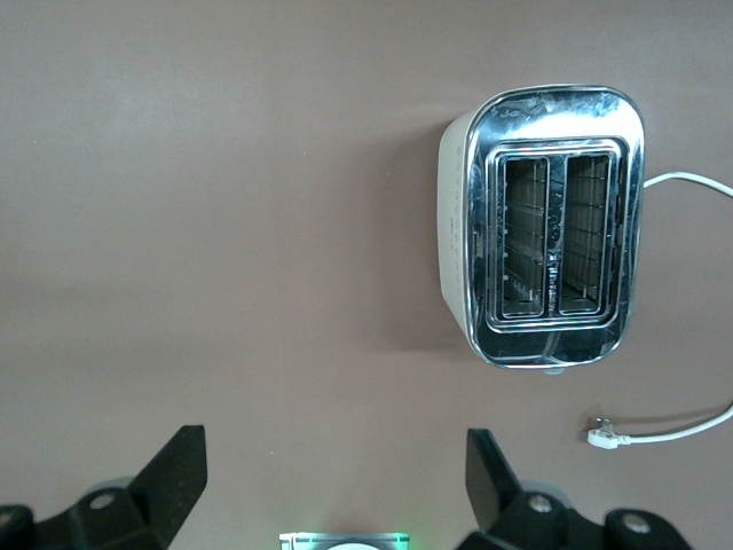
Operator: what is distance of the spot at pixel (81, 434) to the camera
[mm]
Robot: Approximately 627 mm.
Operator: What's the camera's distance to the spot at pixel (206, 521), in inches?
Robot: Approximately 26.2 in.
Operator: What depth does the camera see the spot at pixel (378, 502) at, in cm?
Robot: Approximately 65.9 cm.
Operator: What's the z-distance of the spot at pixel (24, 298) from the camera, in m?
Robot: Approximately 0.577 m.
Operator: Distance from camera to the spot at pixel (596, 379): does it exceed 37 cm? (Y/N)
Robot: Y.
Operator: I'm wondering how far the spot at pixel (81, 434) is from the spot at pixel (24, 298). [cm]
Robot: Approximately 20.8 cm.
